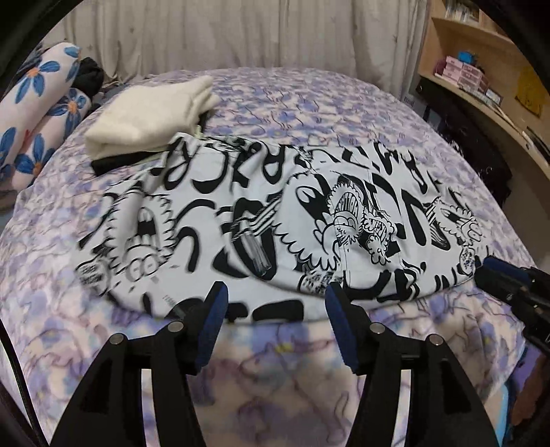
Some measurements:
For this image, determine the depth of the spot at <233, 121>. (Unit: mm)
447 mm
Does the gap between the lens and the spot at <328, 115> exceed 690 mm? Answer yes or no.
No
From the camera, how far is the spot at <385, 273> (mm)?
173 mm
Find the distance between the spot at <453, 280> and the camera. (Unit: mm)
201 mm
